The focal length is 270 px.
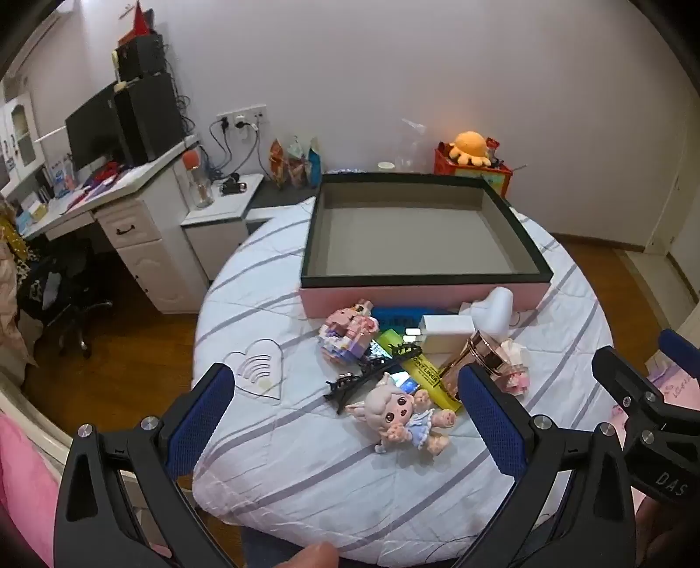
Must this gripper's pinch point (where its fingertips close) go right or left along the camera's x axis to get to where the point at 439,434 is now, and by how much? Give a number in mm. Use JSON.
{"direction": "right", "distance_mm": 74}

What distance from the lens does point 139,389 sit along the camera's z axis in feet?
3.050

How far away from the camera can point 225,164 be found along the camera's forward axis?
1.160 m

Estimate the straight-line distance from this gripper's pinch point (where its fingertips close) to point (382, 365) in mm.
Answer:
105

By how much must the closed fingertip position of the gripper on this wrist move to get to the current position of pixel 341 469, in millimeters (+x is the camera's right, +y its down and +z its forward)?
(-2, 112, 50)

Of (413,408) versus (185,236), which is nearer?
(413,408)

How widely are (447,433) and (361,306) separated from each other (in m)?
0.143

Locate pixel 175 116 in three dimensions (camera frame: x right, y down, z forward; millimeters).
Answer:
(-753, -767, 845)

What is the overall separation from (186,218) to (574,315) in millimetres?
1287

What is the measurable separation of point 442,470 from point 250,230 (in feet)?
3.471

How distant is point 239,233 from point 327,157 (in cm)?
54.8

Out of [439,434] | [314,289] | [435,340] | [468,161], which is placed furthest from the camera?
[468,161]

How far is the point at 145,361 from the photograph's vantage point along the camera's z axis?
103.1cm

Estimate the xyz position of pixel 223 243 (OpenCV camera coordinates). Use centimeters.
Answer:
(-51.8, -19.1, 106.9)

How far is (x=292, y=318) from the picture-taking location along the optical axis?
0.287m

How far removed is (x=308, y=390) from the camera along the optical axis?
23.1 centimetres

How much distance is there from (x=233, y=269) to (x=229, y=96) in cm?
109.1

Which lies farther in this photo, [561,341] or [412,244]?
[412,244]

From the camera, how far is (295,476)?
177 mm

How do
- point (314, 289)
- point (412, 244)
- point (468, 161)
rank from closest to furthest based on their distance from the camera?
point (314, 289), point (412, 244), point (468, 161)

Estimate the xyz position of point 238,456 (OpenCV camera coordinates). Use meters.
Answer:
(-0.091, 0.147, 0.187)

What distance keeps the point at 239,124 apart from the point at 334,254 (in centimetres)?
106.4

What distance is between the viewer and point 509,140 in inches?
40.56

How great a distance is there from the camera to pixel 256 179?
1172mm

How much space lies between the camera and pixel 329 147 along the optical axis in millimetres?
1138

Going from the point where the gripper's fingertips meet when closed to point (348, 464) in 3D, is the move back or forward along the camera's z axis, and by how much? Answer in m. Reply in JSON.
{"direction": "forward", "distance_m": 0.053}

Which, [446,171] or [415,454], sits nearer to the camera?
[415,454]
